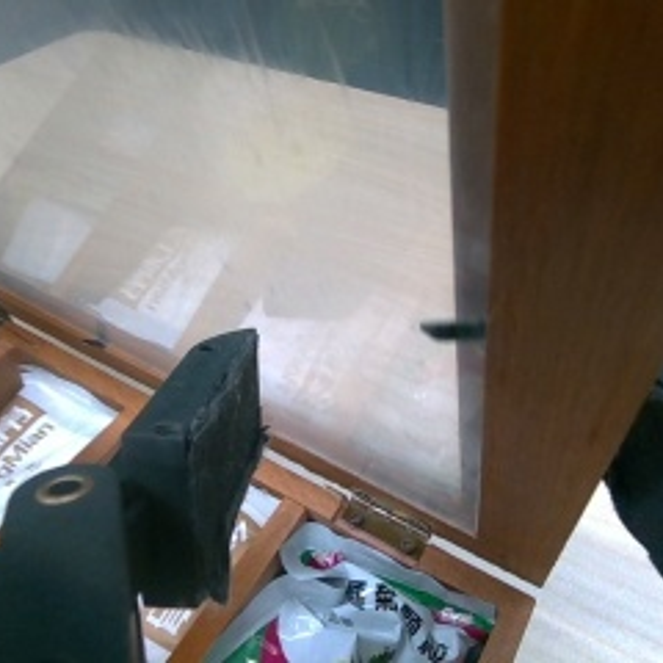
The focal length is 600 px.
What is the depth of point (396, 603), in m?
0.150
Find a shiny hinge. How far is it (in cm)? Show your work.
Position in the image: (396, 529)
Edge pixels: (343, 504), (422, 543)
Size in pixels = sqrt((422 - 343)^2 + (543 - 504)^2) = 88 px
True size: about 2.4 cm
Distance = focal length * true size / size in pixels = 600 * 2.4 / 88 = 16.4 cm
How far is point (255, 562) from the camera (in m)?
0.154
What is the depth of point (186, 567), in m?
0.072
